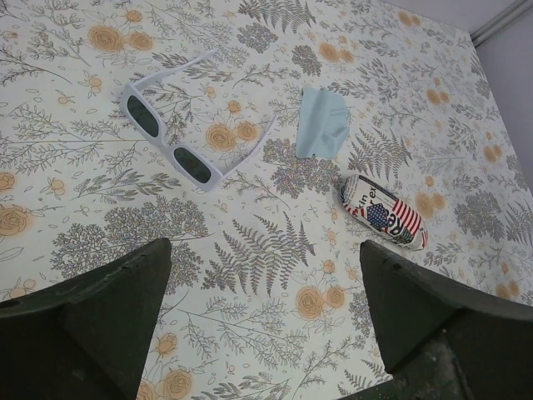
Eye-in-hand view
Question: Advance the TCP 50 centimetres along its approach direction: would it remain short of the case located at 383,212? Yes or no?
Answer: No

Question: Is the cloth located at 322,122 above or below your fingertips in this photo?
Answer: Above

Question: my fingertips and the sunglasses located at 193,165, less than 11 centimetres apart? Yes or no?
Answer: No

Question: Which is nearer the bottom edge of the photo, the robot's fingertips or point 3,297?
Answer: Point 3,297

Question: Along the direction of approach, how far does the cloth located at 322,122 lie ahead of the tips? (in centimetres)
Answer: 34.0 centimetres

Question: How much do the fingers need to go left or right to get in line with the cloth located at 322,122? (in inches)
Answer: Right 3.3 inches

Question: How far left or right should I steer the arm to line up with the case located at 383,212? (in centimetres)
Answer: Right 16.2 centimetres

